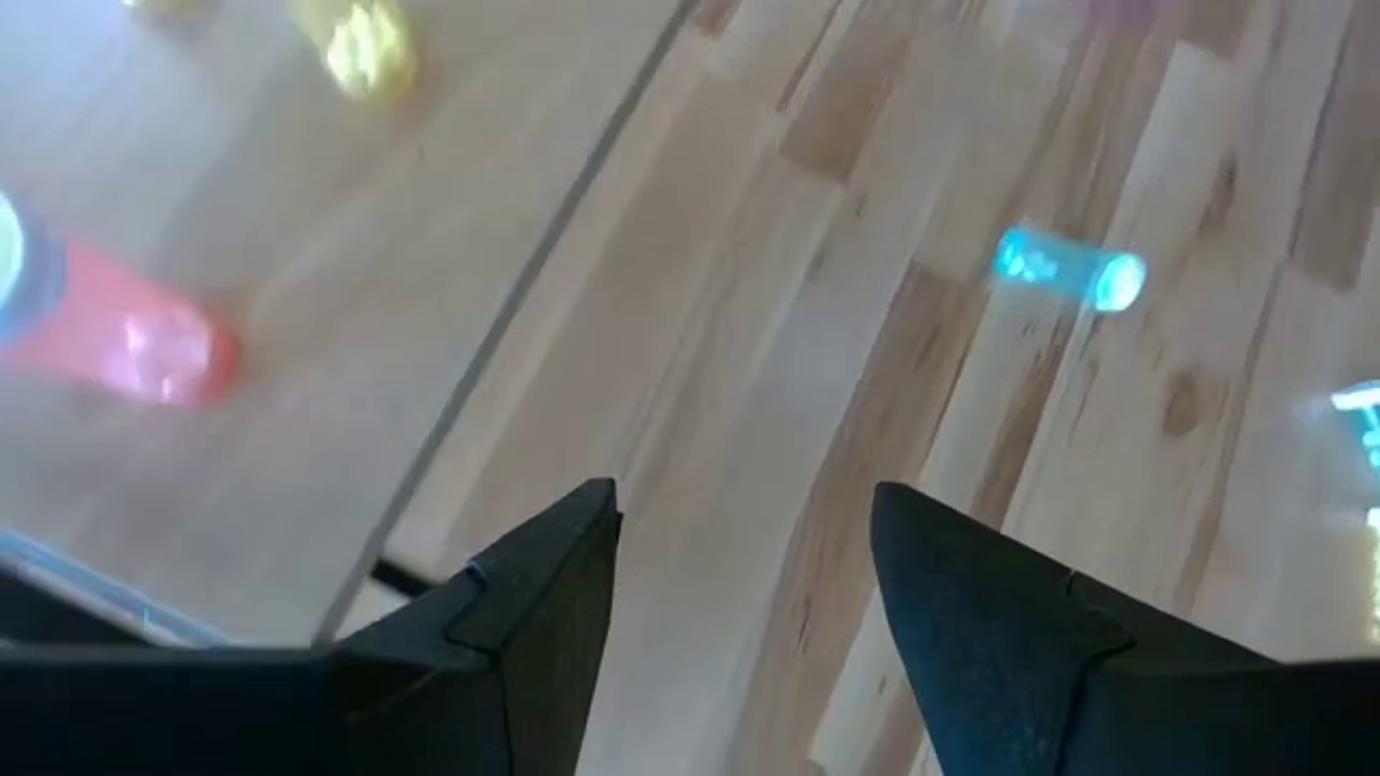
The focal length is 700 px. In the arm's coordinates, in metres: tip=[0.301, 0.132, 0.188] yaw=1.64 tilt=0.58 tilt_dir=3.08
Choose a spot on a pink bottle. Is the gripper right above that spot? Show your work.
Pink bottle: pixel (102, 330)
Going straight down, the gripper lands at: (681, 542)
Error right in the picture ≈ -0.113 m
Error up in the picture ≈ 0.033 m
Picture right, in the arm's axes = (cos(yaw), sin(yaw)) = (cos(1.64), sin(1.64)) = (-0.069, 0.998)
Picture up, in the arm's axes = (-sin(yaw), cos(yaw)) = (-0.998, -0.069)
Move = error right × picture right + error up × picture up = -0.113 × (-0.069, 0.998) + 0.033 × (-0.998, -0.069) = (-0.025, -0.115) m
New position = tip + move = (0.301, 0.132) + (-0.025, -0.115) = (0.276, 0.017) m
Distance to move = √((-0.025)² + (-0.115)²) = 0.118 m
Lined up (within 0.02 m)? 0.118 ≥ 0.02, so no
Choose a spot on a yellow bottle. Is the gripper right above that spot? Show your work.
Yellow bottle: pixel (367, 65)
Going straight down, the gripper lands at: (681, 542)
Error right in the picture ≈ -0.087 m
Error up in the picture ≈ 0.111 m
Picture right, in the arm's axes = (cos(yaw), sin(yaw)) = (cos(1.64), sin(1.64)) = (-0.069, 0.998)
Picture up, in the arm's axes = (-sin(yaw), cos(yaw)) = (-0.998, -0.069)
Move = error right × picture right + error up × picture up = -0.087 × (-0.069, 0.998) + 0.111 × (-0.998, -0.069) = (-0.105, -0.094) m
New position = tip + move = (0.301, 0.132) + (-0.105, -0.094) = (0.196, 0.038) m
Distance to move = √((-0.105)² + (-0.094)²) = 0.141 m
Lined up (within 0.02 m)? 0.141 ≥ 0.02, so no
